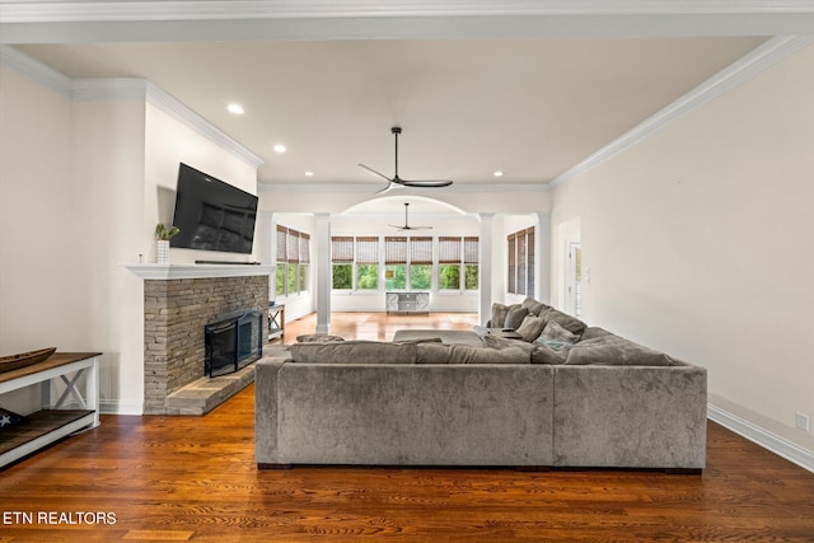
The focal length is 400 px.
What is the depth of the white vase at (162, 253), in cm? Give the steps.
Edges: (163, 239), (162, 264)
True size ~ 22.5 cm
Size in the image = sqrt((163 - 162)**2 + (264 - 239)**2) = 25 px
Distance from the camera = focal length * true size / size in the image = 400 * 22.5 / 25 = 360.0 cm
